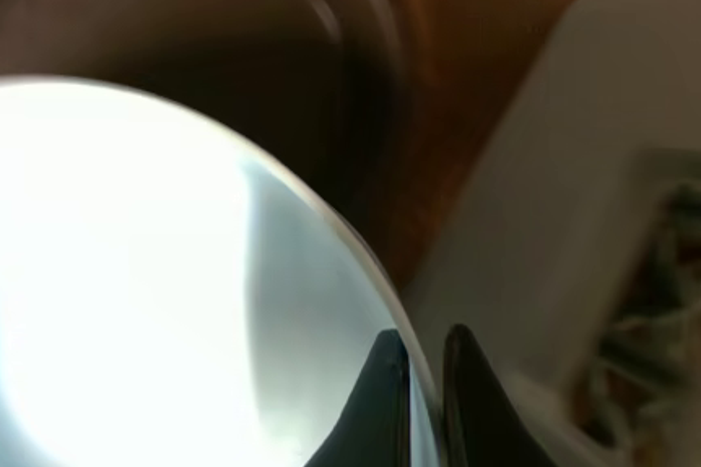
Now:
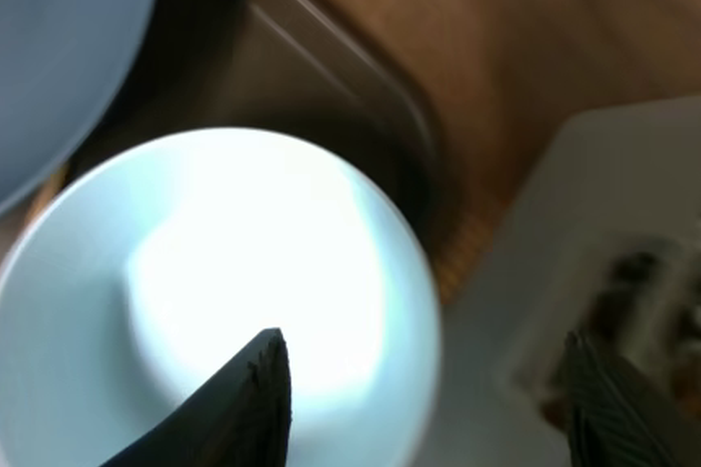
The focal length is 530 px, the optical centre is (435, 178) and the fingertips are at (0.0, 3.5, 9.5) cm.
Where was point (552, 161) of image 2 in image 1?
[556, 59]
